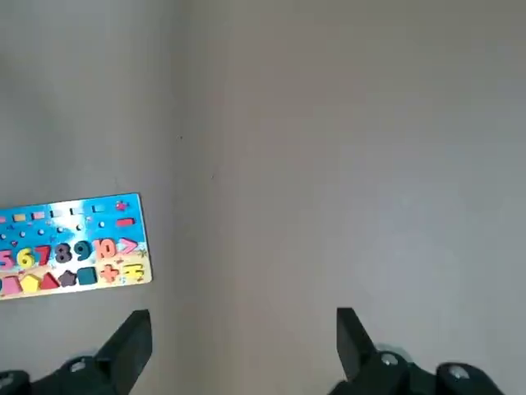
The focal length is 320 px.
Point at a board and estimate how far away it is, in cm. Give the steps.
Location: (74, 246)
Edge pixels: (66, 201), (76, 290)
Size in the image = sqrt((76 - 66)^2 + (290 - 201)^2) = 90 px
Real size: about 17.7 cm
Distance from the camera = focal length * real size / size in the image = 320 * 17.7 / 90 = 62.9 cm
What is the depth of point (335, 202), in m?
0.620
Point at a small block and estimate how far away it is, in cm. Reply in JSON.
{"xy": [86, 275], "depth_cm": 62.1}
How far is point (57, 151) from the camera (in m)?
0.604
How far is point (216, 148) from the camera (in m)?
0.608
